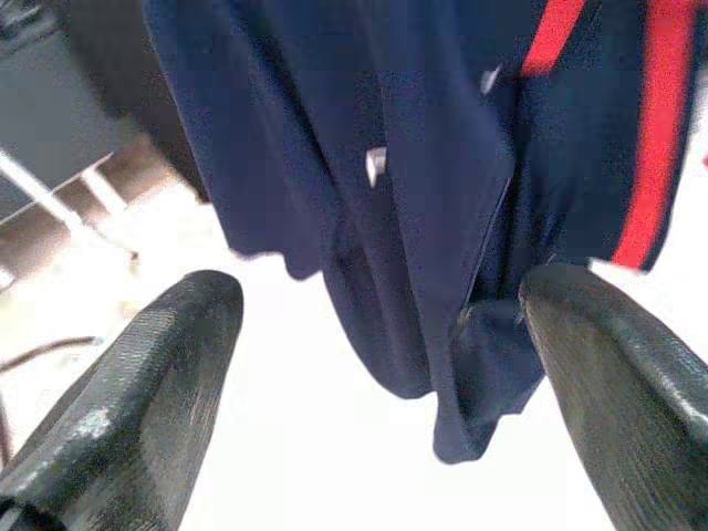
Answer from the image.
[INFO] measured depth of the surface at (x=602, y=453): 7 cm
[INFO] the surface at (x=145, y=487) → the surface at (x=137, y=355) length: 2 cm
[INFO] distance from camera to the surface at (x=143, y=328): 7 cm
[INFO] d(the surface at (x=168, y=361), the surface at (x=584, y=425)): 7 cm
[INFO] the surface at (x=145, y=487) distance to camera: 6 cm
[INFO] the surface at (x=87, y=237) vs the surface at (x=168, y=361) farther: the surface at (x=87, y=237)
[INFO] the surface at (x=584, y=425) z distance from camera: 8 cm
